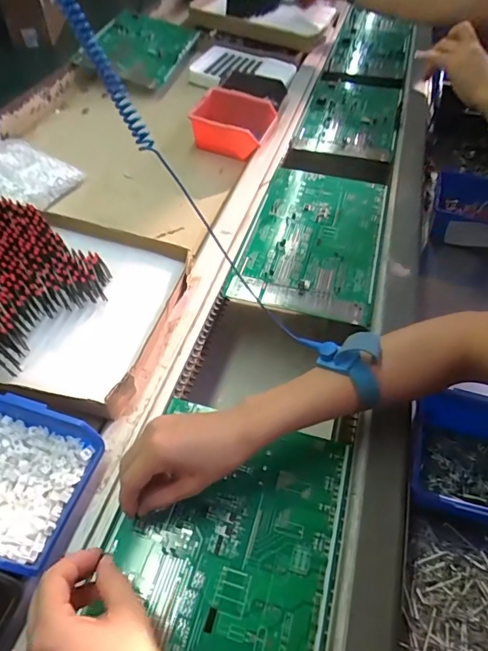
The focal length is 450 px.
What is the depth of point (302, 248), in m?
0.634
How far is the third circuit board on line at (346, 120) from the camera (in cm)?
88.3
